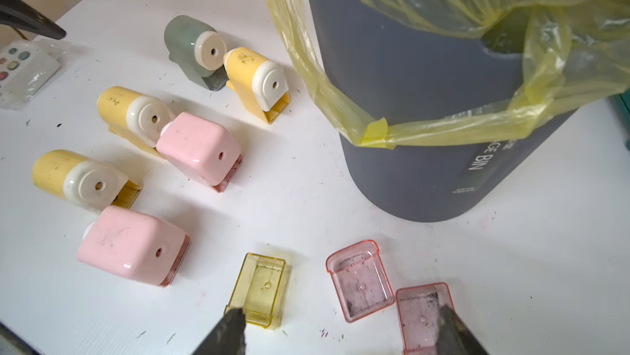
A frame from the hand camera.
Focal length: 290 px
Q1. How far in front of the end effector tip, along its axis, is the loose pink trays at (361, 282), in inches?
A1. approx. 6.2 inches

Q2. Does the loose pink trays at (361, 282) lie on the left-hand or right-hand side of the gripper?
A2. right

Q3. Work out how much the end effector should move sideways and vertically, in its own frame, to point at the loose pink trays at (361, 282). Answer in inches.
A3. 0.8 inches right, 5.9 inches down

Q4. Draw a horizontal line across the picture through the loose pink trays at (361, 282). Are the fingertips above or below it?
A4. below

